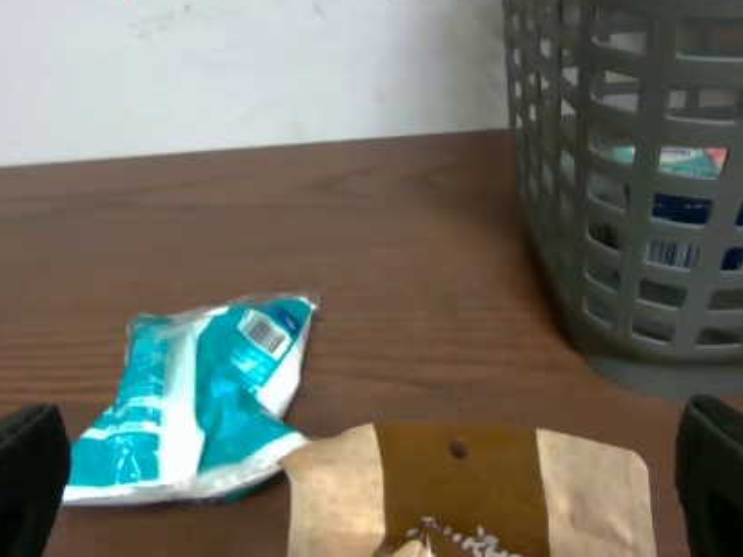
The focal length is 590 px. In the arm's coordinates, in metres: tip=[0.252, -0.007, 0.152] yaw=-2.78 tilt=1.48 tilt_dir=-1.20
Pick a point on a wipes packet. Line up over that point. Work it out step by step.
Wipes packet: pixel (189, 439)
Spot straight below the gripper: below the picture
Gap right in the picture ≈ -0.078 m
Gap up in the picture ≈ 0.110 m
Picture right, in the arm's axes = (cos(yaw), sin(yaw)) = (cos(-2.78), sin(-2.78)) = (-0.935, -0.354)
Picture up, in the arm's axes = (-sin(yaw), cos(yaw)) = (0.354, -0.935)
Move = gap right × picture right + gap up × picture up = -0.078 × (-0.935, -0.354) + 0.110 × (0.354, -0.935) = (0.112, -0.075) m
Goal = tip + move = (0.252, -0.007) + (0.112, -0.075) = (0.364, -0.082) m
Distance to move = √(0.112² + (-0.075)²) = 0.135 m
Lined up to begin with (within 0.02 m)? 0.135 ≥ 0.02, so no
